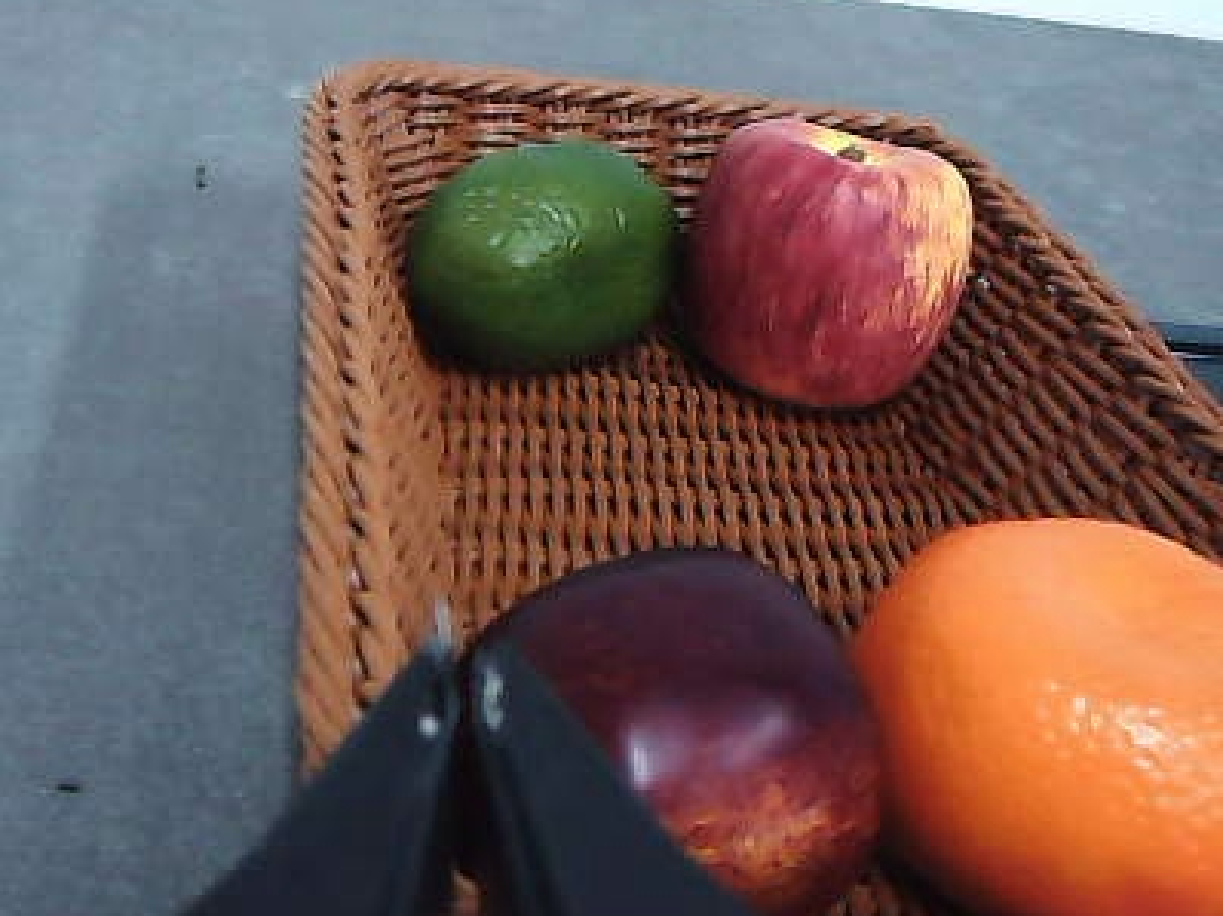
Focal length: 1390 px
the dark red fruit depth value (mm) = 196
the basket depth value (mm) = 256
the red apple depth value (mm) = 335
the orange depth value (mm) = 209
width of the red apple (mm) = 68
